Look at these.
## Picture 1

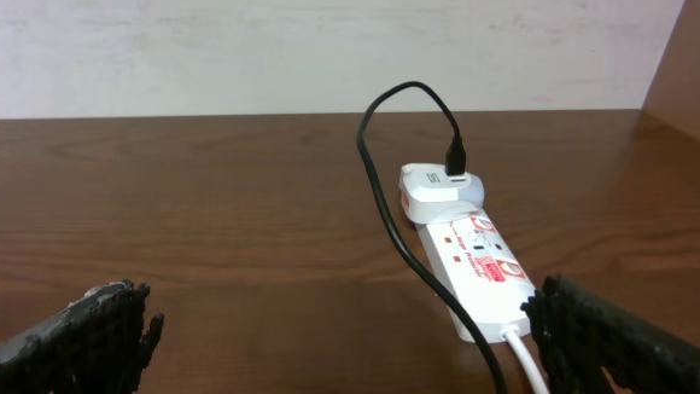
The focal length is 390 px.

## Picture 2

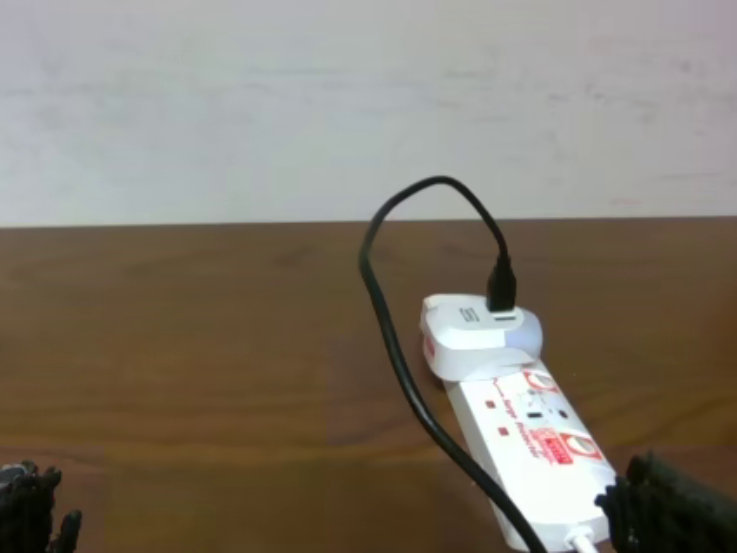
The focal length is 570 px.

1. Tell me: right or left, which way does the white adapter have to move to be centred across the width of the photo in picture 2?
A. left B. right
A
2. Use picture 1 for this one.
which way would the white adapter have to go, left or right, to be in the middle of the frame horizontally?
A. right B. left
B
